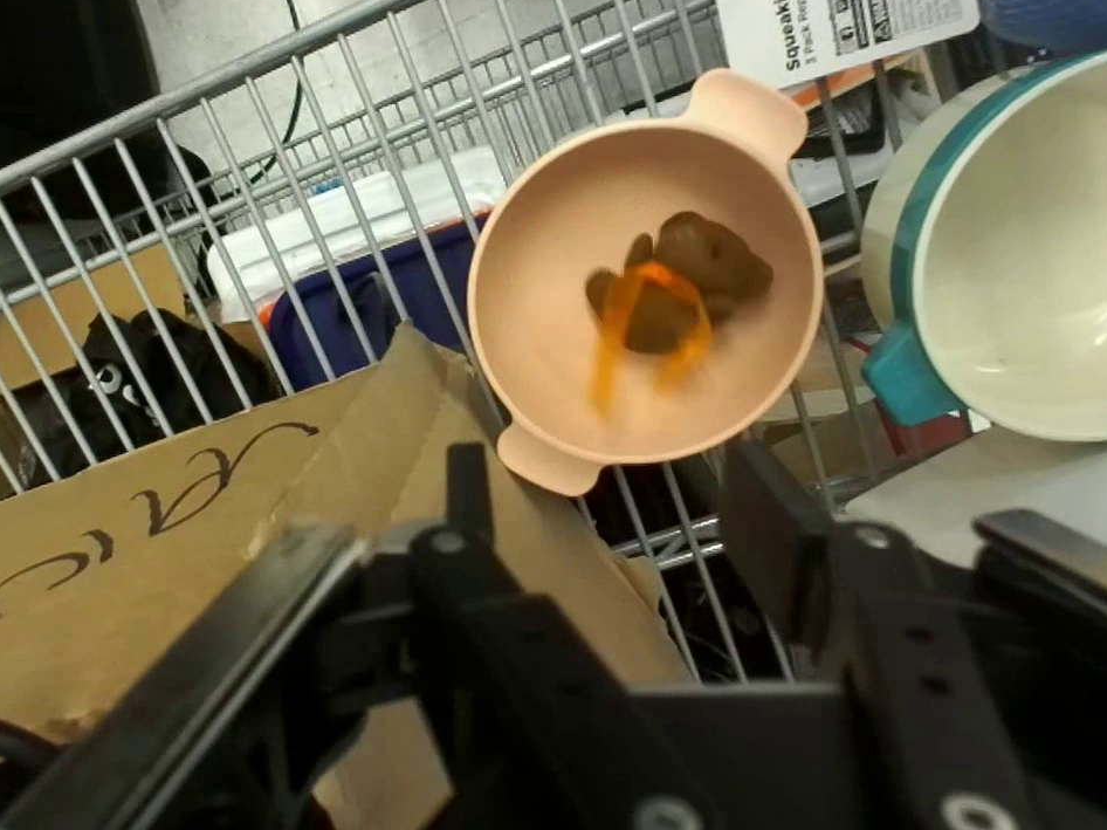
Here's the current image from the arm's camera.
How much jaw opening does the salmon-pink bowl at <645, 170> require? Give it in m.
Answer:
0.119
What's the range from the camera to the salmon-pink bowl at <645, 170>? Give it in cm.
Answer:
30.8
